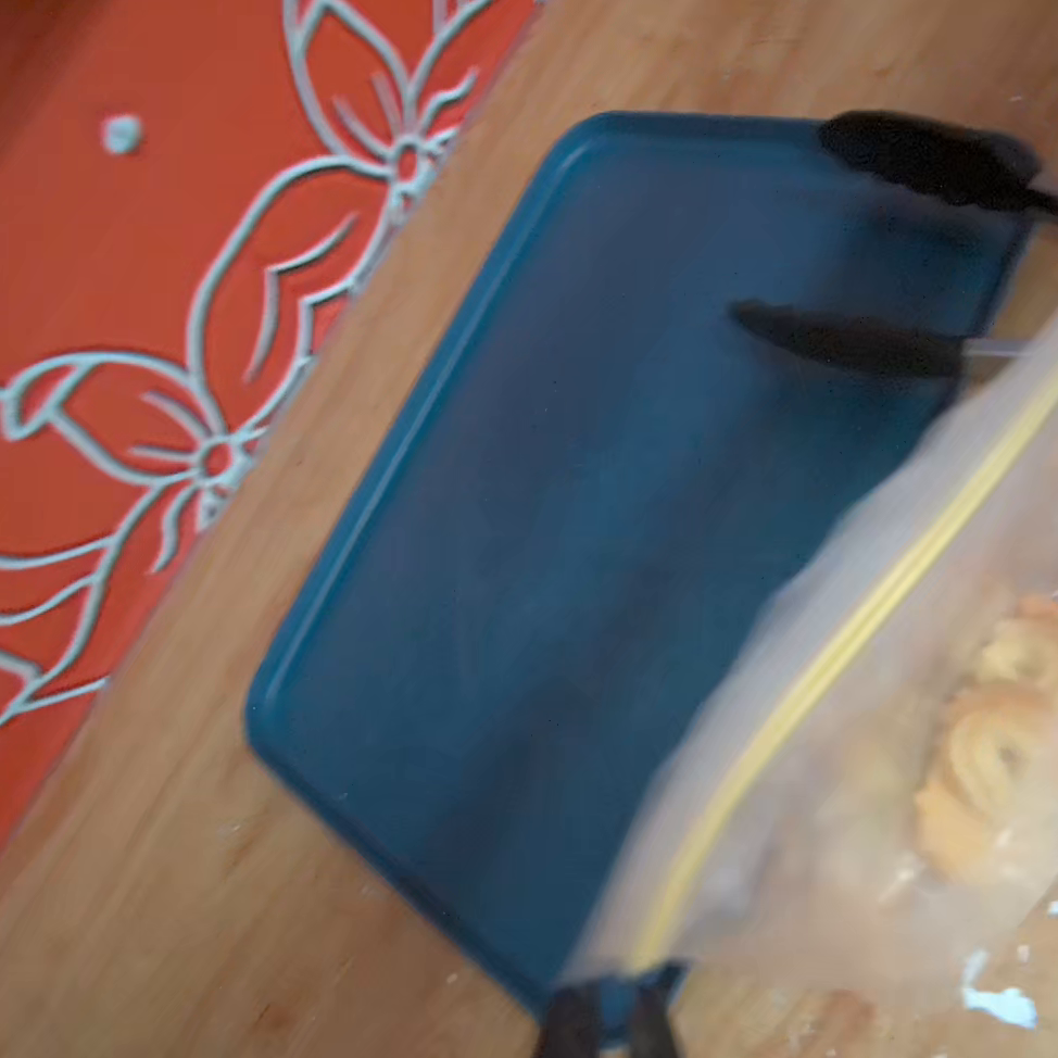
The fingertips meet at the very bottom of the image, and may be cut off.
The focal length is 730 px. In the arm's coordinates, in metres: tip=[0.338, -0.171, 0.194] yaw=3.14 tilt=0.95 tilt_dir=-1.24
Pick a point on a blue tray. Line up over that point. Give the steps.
Blue tray: pixel (617, 466)
Where the gripper would land: (837, 973)
Gap right in the picture ≈ -0.073 m
Gap up in the picture ≈ 0.201 m
Picture right, in the arm's axes = (cos(yaw), sin(yaw)) = (cos(3.14), sin(3.14)) = (-1.000, 0.002)
Picture up, in the arm's axes = (-sin(yaw), cos(yaw)) = (-0.002, -1.000)
Move = gap right × picture right + gap up × picture up = -0.073 × (-1.000, 0.002) + 0.201 × (-0.002, -1.000) = (0.073, -0.201) m
Target = tip + move = (0.338, -0.171) + (0.073, -0.201) = (0.411, -0.372) m
Length of the move = √(0.073² + (-0.201)²) = 0.214 m
Already lined up (within 0.02 m)? 0.214 ≥ 0.02, so no
